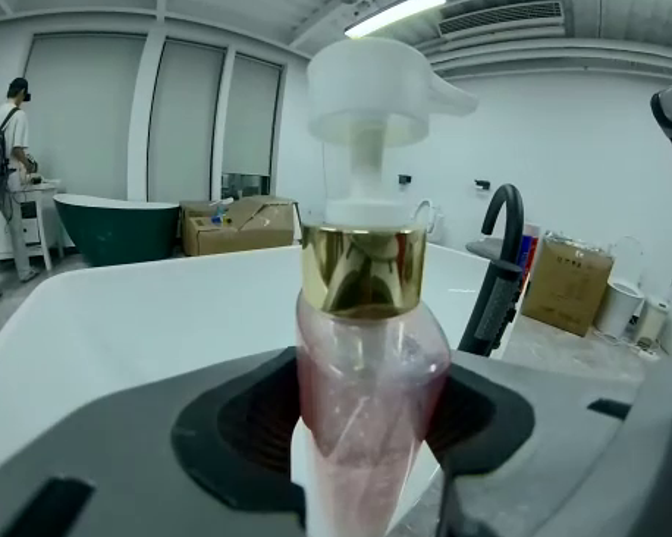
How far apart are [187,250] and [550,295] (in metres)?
3.323

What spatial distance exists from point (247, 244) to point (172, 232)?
1154 millimetres

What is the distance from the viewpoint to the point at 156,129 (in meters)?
2.006

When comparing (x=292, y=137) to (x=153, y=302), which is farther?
(x=292, y=137)

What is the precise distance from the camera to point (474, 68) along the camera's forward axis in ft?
6.100

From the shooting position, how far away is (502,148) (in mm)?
2025

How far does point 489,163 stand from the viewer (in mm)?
2199

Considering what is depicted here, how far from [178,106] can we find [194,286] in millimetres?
3020

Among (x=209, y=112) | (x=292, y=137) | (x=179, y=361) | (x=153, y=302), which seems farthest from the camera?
(x=292, y=137)

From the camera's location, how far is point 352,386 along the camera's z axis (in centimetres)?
14.6

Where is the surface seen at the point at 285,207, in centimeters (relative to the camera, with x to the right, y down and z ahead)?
(-42.5, -50.0, 177.1)

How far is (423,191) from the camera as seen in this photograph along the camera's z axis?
2971 mm

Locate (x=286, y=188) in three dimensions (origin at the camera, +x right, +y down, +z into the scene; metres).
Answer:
(-0.772, -1.225, 3.244)

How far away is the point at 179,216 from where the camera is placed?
212.9cm

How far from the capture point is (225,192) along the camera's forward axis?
287.6cm

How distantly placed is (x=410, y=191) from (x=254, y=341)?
10.703 ft

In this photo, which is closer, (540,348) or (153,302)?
(153,302)
